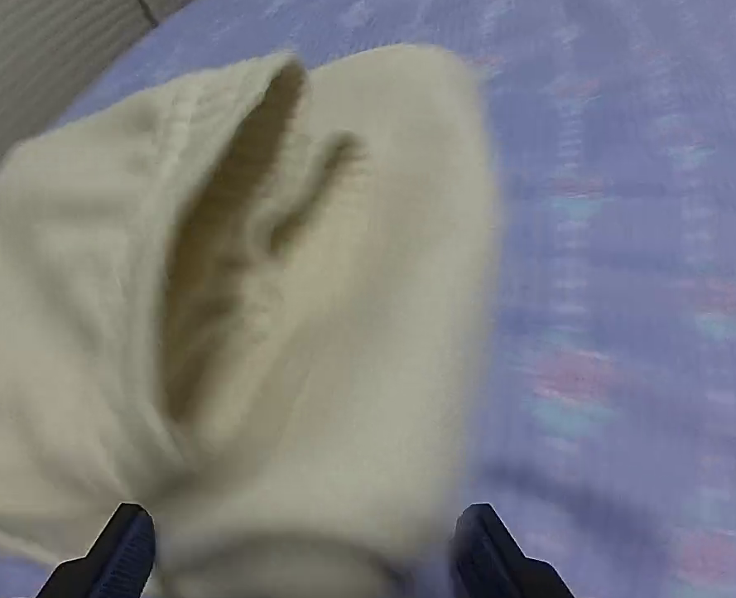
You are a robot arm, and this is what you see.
The spot at (574, 244): more than 30 cm from the lens or not? (yes/no)
Answer:
No.
Which is at a greater distance from the camera, the spot at (313, 34) or the spot at (656, 368)?
Answer:
The spot at (313, 34), I'd say.
What's the distance to the spot at (582, 483) from the camera position? I need it in centimetres. Roughly is fine.
Answer:
Roughly 12 cm.
How far does the camera sit from the spot at (647, 359)? I need it in centimetres. Roughly is fine.
Answer:
The spot at (647, 359) sits about 14 cm away.
I'd like to know which is nearer the camera: the spot at (531, 541) or the spot at (670, 270).
Answer:
Pretty sure it's the spot at (531, 541).
Please give distance of the spot at (313, 34) from the spot at (582, 483). I need it in centimetres. Roughly is fine.
Answer:
About 45 cm.
If you stretched a string from the spot at (656, 368) straight to the spot at (574, 244), how long would it be? I need it in centimetres. Roughly is fine.
Answer:
Somewhere around 6 cm.
